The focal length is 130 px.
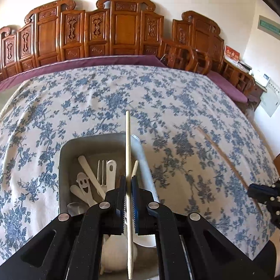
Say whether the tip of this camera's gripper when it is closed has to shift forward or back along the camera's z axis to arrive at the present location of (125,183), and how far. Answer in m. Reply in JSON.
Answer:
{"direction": "back", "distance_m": 0.022}

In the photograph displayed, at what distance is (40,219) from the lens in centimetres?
14.0

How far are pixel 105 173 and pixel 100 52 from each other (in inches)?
45.51

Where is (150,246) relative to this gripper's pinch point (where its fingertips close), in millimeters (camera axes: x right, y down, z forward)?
(29, 99, 6)

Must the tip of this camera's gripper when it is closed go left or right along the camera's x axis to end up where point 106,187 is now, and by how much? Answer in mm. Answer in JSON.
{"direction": "left", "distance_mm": 40}

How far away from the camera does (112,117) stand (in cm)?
30.6

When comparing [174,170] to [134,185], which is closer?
[134,185]

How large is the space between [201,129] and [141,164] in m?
0.223

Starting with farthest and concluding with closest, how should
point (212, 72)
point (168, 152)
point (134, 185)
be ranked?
point (212, 72)
point (168, 152)
point (134, 185)

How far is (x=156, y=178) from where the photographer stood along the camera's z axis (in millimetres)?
228

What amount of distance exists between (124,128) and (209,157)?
20.7 cm

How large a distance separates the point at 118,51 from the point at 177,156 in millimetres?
1134

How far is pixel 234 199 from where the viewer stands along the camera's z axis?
0.707 ft

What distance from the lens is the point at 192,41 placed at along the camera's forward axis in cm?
102.6

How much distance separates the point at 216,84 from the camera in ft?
2.836

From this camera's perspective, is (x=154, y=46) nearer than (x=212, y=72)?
Yes

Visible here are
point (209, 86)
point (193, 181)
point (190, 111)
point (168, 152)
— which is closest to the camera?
point (193, 181)

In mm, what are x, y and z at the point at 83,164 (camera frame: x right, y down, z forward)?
(-96, 41, 208)

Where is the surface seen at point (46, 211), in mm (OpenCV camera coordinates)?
(-151, 116, 152)

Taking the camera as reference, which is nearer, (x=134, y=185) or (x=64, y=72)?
(x=134, y=185)

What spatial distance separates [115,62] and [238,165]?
96.0 centimetres

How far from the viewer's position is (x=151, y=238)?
5.65 inches

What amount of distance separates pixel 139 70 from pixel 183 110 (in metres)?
0.298

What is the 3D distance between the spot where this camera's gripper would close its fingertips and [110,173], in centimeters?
7.8

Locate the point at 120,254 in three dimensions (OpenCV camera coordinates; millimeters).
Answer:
(-21, 146, 121)

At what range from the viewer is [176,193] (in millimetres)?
214

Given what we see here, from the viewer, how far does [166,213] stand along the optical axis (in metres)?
0.069
